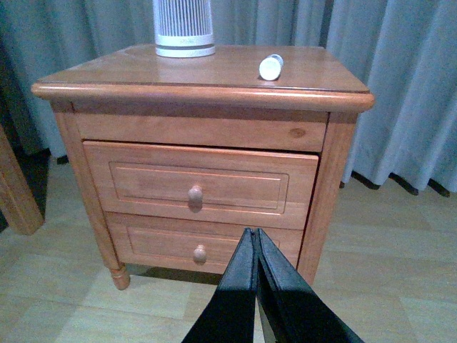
Prompt: Give the along-axis distance from the fingertip plane to the drawer at (240, 187).
a: 147 millimetres
b: 320 millimetres
Response: b: 320 millimetres

